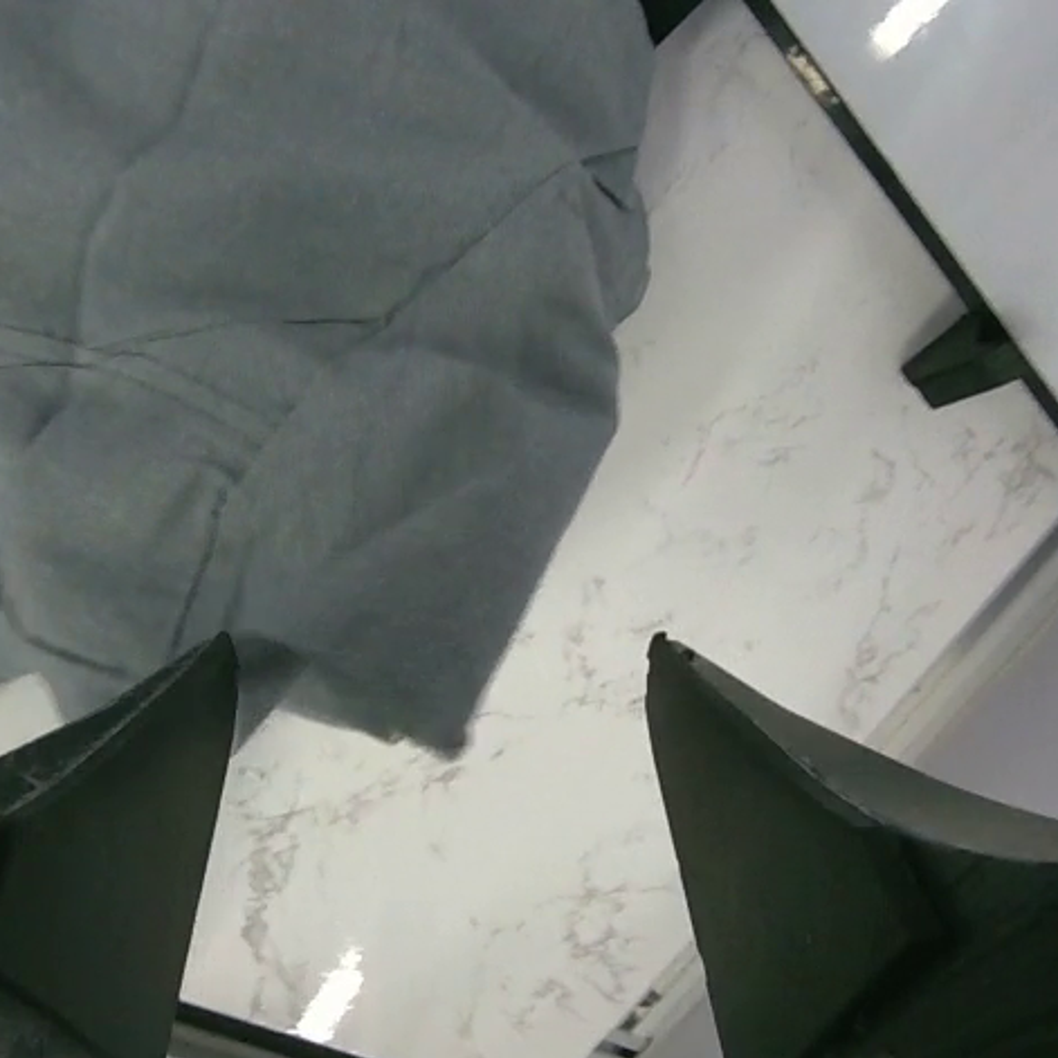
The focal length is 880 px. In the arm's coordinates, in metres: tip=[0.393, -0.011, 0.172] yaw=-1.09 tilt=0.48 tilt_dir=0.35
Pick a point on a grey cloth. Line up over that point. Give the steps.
Grey cloth: at (167, 324)
Where the gripper would land: (407, 422)
Gap right in the picture ≈ -0.055 m
Gap up in the picture ≈ 0.047 m
Picture right, in the arm's axes = (cos(yaw), sin(yaw)) = (cos(-1.09), sin(-1.09)) = (0.462, -0.887)
Picture up, in the arm's axes = (-sin(yaw), cos(yaw)) = (0.887, 0.462)
Move = gap right × picture right + gap up × picture up = -0.055 × (0.462, -0.887) + 0.047 × (0.887, 0.462) = (0.016, 0.070) m
Goal = tip + move = (0.393, -0.011) + (0.016, 0.070) = (0.409, 0.059) m
Length of the move = √(0.016² + 0.070²) = 0.072 m
Already lined up (within 0.02 m)? 0.072 ≥ 0.02, so no
